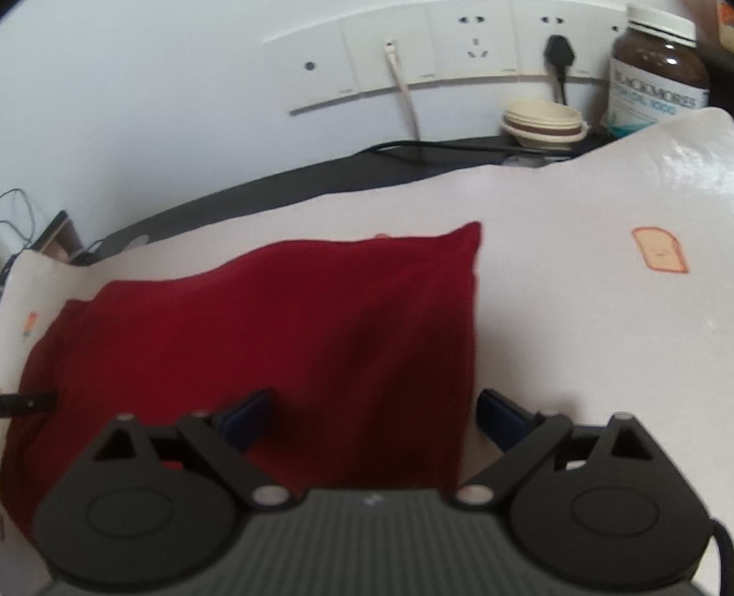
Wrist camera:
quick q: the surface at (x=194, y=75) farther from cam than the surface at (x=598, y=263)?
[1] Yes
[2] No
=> [1]
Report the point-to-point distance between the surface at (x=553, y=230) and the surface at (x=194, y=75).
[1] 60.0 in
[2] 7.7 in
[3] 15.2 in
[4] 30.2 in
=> [3]
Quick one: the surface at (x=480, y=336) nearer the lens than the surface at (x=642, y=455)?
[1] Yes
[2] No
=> [2]
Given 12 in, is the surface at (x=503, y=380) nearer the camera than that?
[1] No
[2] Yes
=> [2]
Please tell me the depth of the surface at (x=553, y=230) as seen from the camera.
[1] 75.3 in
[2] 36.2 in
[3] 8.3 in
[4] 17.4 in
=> [3]
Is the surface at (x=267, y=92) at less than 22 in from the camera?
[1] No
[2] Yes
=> [2]
